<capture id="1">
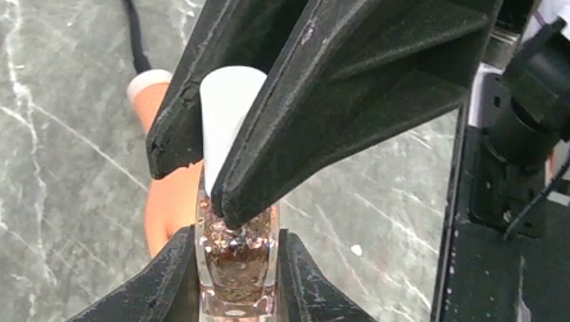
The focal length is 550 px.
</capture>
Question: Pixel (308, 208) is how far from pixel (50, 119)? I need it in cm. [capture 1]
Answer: 26.2 cm

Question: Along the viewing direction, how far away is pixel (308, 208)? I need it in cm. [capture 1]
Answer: 50.7 cm

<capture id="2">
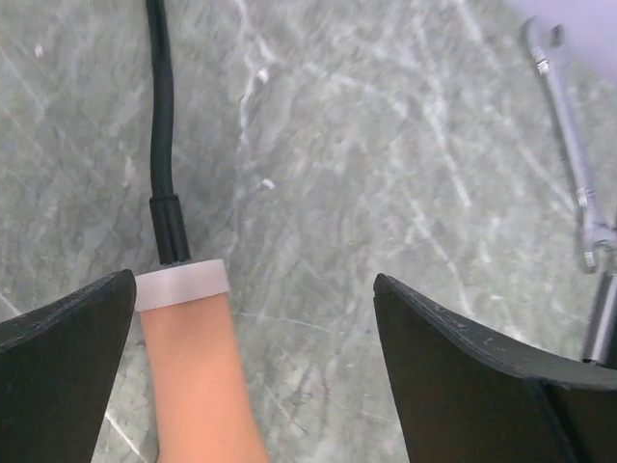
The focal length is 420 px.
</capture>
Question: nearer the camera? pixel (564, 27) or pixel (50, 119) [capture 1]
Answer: Pixel (564, 27)

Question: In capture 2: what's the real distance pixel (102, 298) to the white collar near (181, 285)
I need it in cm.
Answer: 7.5 cm

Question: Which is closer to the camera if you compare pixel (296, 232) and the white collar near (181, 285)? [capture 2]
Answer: The white collar near (181, 285)

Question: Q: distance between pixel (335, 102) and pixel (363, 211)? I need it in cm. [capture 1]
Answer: 40.1 cm

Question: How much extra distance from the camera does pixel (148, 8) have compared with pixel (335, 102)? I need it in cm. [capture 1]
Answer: 51.0 cm

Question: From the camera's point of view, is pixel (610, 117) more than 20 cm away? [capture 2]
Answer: Yes

